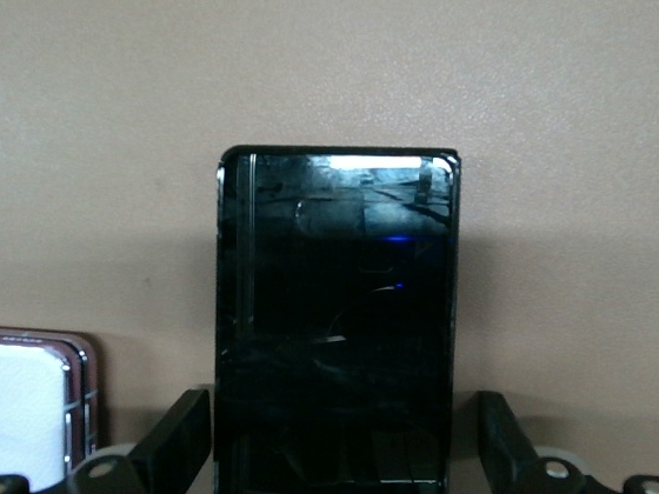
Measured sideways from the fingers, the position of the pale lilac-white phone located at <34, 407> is 9.0 centimeters to the left.
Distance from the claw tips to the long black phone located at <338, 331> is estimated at 5.1 centimeters.
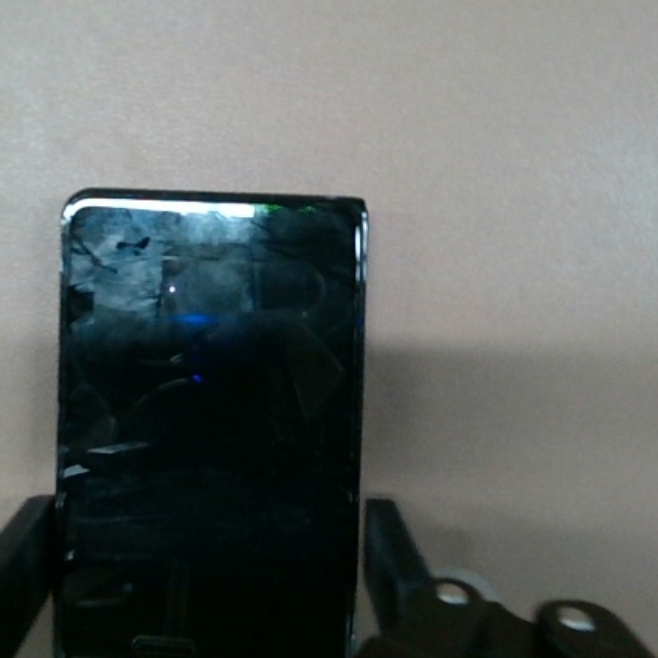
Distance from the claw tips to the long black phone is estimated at 5.2 centimeters.
